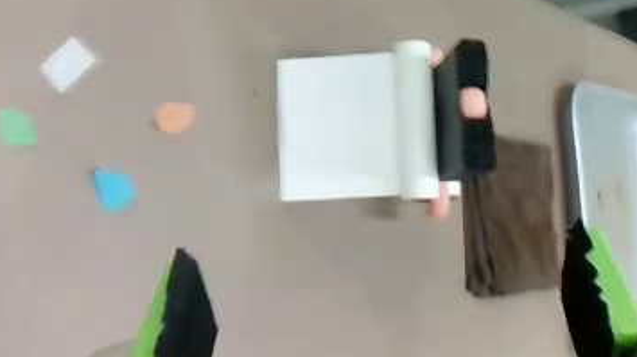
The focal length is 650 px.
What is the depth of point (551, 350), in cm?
68.6
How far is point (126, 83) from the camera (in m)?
0.38
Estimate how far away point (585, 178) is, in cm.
80.7
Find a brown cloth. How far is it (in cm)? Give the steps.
Pixel: (510, 234)
Edge pixels: (503, 138), (514, 292)
Size in the image = sqrt((514 - 503)**2 + (292 - 138)**2) = 154 px
True size ~ 16.0 cm
Depth = focal length * true size / size in the image = 650 * 16.0 / 154 = 67.5 cm
